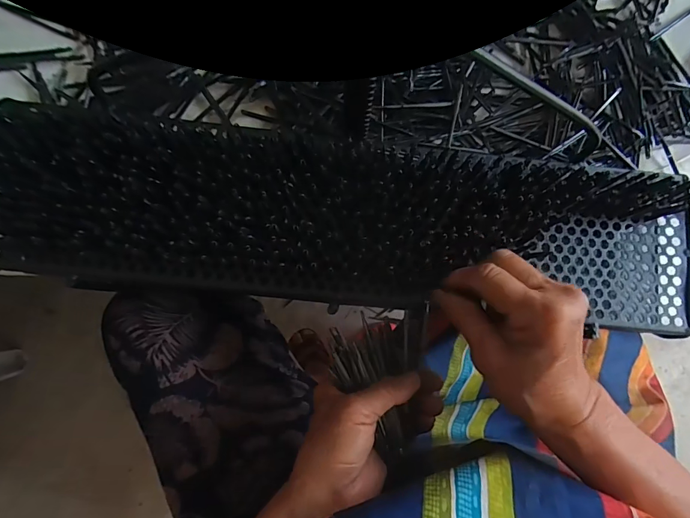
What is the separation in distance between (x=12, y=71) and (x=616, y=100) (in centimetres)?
64.4

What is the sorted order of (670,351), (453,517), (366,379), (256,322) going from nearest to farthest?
(453,517) < (366,379) < (256,322) < (670,351)

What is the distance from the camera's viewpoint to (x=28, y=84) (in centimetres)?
42.1

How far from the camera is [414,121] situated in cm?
41.1

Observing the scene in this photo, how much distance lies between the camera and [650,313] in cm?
32.0

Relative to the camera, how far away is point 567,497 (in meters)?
0.22

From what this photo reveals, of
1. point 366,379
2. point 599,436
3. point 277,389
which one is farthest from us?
point 277,389

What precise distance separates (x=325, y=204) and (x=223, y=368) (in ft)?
0.62

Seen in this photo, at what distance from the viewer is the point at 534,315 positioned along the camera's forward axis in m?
0.21

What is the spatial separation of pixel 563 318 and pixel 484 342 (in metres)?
0.05

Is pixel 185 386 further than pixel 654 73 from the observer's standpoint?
No

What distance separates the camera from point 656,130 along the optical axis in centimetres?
41.0

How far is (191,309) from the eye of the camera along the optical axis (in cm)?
38.0

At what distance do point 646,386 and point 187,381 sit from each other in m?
0.49

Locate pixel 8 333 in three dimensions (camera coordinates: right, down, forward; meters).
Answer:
(-0.785, 0.175, 0.950)

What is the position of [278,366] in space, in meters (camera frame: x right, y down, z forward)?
(-0.069, 0.113, 0.412)

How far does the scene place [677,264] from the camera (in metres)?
0.33

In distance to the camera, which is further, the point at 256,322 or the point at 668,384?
the point at 668,384

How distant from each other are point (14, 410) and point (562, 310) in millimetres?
1233

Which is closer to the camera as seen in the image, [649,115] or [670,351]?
[649,115]

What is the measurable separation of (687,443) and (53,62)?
1.43m

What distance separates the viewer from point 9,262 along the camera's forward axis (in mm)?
338

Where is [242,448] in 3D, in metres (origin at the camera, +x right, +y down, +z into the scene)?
(-0.090, 0.168, 0.349)
